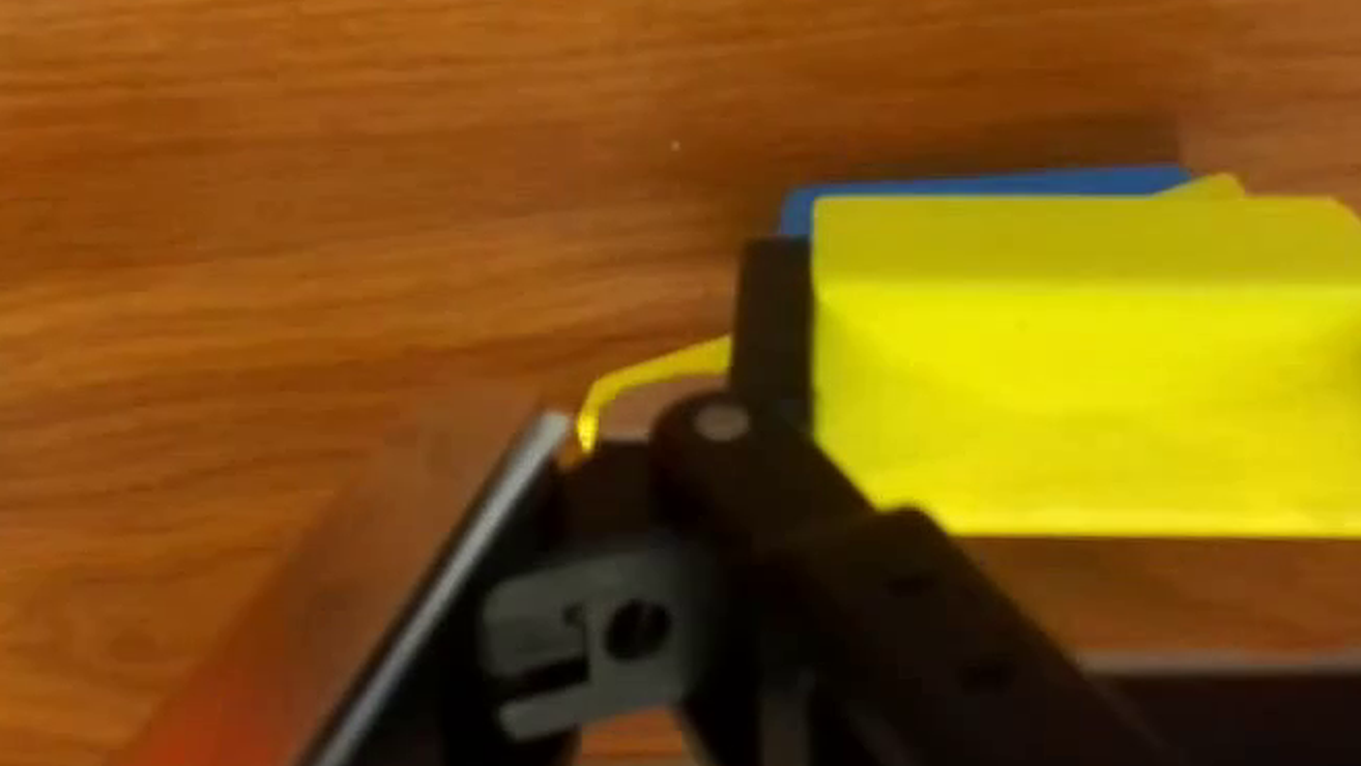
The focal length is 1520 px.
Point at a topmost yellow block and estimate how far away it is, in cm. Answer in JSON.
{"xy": [1111, 379], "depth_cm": 15.3}
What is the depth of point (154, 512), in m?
0.264
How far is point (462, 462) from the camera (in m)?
0.113
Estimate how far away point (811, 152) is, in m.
0.233
